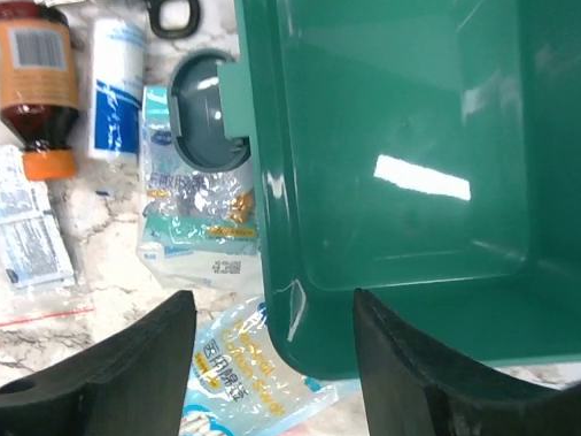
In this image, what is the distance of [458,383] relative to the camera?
7.0 cm

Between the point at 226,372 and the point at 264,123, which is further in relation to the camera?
the point at 226,372

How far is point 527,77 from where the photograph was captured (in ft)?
0.878

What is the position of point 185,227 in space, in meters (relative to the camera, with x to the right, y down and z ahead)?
(-0.062, 0.006, 0.269)

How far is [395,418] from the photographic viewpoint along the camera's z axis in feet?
0.290

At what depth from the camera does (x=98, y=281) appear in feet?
1.010

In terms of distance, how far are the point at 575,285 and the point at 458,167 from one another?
96 mm

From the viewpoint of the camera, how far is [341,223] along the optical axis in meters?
0.290

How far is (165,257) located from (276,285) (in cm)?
12.7

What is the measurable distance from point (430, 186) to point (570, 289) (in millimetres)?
97

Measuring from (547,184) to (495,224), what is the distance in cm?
3.8

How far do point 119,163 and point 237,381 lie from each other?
6.39 inches

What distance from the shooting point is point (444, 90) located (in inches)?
11.01

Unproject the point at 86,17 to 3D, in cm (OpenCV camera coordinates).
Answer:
(-13.3, -13.0, 29.7)

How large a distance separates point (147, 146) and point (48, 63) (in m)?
0.071

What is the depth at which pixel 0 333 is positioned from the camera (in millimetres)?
317

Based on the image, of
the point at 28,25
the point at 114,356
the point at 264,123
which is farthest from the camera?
the point at 28,25

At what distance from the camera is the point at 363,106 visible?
0.284 m

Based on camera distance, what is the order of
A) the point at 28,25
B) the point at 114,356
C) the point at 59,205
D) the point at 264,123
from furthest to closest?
the point at 59,205 → the point at 28,25 → the point at 264,123 → the point at 114,356

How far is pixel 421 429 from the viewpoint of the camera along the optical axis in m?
0.070

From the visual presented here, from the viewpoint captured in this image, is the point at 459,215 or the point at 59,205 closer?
the point at 459,215

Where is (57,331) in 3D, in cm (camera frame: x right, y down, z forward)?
(-16.4, 8.0, 31.3)
